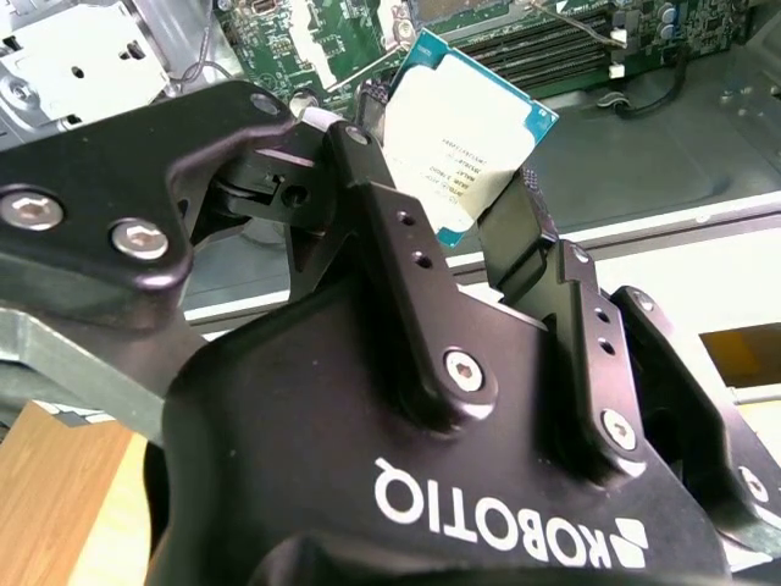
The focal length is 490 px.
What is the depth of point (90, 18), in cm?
21.9
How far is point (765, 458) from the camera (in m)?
0.082
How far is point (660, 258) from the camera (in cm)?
22.2
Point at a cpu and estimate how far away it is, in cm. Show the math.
Pixel: (470, 110)
Opposite edges: (386, 104), (507, 183)
Size in the image = sqrt((507 - 386)**2 + (183 - 104)**2) = 145 px
True size ~ 3.9 cm
Depth = focal length * true size / size in the image = 490 * 3.9 / 145 = 13.2 cm
